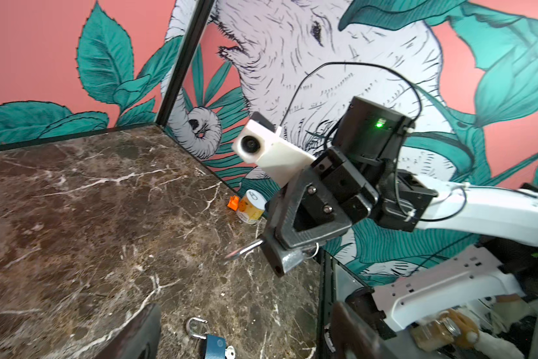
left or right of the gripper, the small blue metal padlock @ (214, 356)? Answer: That's left.
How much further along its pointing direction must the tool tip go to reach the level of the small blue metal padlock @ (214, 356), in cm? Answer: Approx. 13.4 centimetres.
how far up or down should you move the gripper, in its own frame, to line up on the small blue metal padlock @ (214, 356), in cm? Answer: Move 28.5 centimetres down.
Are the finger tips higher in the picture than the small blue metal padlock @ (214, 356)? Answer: Yes.
